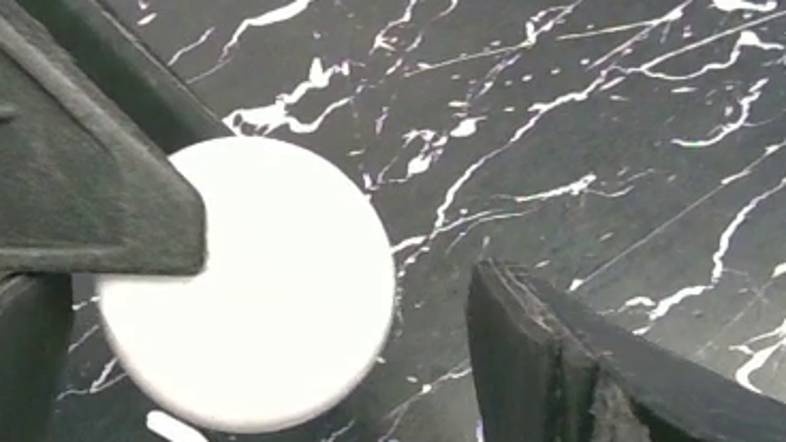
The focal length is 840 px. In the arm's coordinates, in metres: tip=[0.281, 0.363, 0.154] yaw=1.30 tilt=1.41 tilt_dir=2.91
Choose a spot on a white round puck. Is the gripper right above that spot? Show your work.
White round puck: at (250, 346)
Where the gripper would land: (269, 273)
Gap right in the image ≈ -0.001 m
Gap up in the image ≈ -0.017 m
Image right, in the arm's axes = (cos(yaw), sin(yaw)) = (cos(1.30), sin(1.30)) = (0.267, 0.964)
Image up, in the arm's axes = (-sin(yaw), cos(yaw)) = (-0.964, 0.267)
Move = gap right × image right + gap up × image up = -0.001 × (0.267, 0.964) + (-0.017) × (-0.964, 0.267) = (0.016, -0.006) m
Target = tip + move = (0.281, 0.363) + (0.016, -0.006) = (0.297, 0.357) m
Distance to move = √(0.016² + (-0.006)²) = 0.017 m
Lined up (within 0.02 m)? 0.017 < 0.02, so yes
